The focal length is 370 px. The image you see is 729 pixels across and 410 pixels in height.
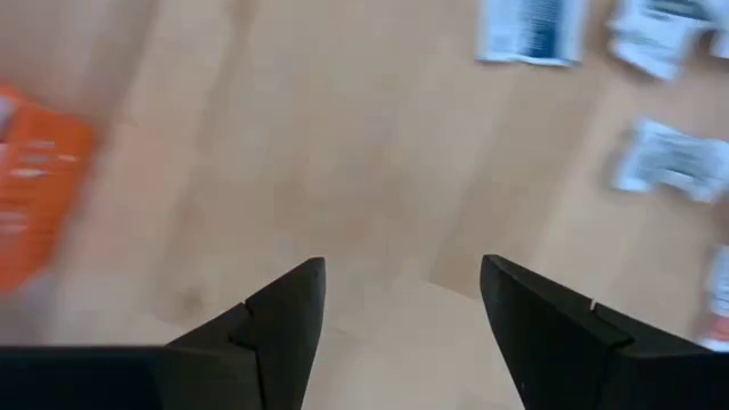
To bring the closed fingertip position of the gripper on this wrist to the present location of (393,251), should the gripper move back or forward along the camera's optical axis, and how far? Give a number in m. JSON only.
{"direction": "forward", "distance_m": 0.090}

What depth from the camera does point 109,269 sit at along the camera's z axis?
0.669 ft

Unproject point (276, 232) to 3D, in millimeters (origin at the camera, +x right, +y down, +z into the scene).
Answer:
(-48, 14, 200)

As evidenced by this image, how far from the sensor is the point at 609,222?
194mm

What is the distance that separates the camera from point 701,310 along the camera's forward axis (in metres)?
0.195

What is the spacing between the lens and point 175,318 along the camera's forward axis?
205 mm

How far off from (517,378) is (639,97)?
17.6cm

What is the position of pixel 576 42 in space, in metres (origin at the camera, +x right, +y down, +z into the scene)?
(0.108, -0.084, 0.187)

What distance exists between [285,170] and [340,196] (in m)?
0.032

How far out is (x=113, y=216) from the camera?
0.663ft

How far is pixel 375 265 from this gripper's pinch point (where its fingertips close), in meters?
0.091

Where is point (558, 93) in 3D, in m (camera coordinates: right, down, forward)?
(0.100, -0.058, 0.190)

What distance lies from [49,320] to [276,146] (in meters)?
0.162

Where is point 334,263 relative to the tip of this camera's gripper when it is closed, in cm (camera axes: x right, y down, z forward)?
(-2.7, 1.2, 9.1)

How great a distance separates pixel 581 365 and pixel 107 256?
228mm

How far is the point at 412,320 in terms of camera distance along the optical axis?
0.201 m

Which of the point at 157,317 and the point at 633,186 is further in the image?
the point at 157,317

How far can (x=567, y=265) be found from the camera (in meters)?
0.196

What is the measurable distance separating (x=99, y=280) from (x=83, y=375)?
0.208 meters

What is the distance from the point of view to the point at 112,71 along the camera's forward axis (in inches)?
7.75

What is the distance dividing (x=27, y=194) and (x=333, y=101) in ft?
0.480

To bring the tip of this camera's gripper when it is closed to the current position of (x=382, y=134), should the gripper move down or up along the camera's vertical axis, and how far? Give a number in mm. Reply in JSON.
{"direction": "up", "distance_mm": 56}

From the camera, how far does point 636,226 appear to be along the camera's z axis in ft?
0.635
